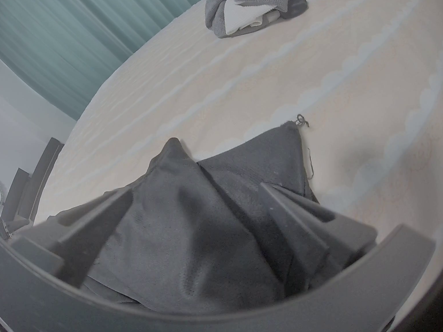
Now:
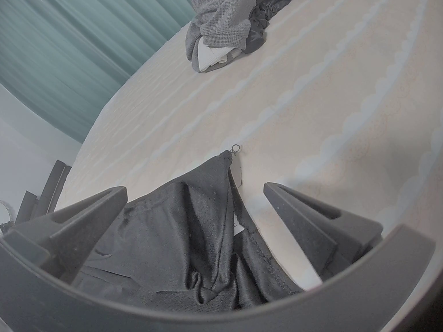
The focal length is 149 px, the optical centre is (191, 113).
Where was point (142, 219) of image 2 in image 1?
[145, 220]
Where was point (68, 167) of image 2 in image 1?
[62, 145]
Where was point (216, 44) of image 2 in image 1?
[253, 0]
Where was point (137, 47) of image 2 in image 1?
[144, 24]
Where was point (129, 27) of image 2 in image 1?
[136, 1]
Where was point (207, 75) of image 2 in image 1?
[234, 40]
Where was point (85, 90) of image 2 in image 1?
[85, 66]
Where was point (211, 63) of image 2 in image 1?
[240, 26]
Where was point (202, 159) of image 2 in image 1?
[241, 137]
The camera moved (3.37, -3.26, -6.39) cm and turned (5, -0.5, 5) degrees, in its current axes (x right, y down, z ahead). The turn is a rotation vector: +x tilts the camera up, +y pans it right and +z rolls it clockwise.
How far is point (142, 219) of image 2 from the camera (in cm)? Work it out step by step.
In image 1: (145, 220)
Lens distortion: too large to triangulate
Depth ≈ 16.9 cm
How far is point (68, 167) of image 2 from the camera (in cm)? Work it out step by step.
In image 1: (62, 145)
Lens distortion: too large to triangulate
Depth ≈ 183.0 cm
